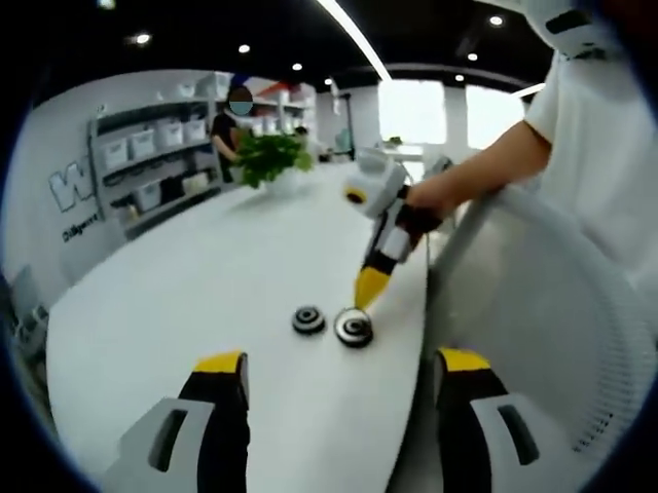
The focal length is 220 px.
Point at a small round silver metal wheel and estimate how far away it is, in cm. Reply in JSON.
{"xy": [309, 323], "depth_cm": 26.6}
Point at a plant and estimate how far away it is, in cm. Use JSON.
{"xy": [265, 156], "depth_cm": 77.0}
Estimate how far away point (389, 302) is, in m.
0.312
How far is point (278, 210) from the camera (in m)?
0.755
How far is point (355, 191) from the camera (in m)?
0.260
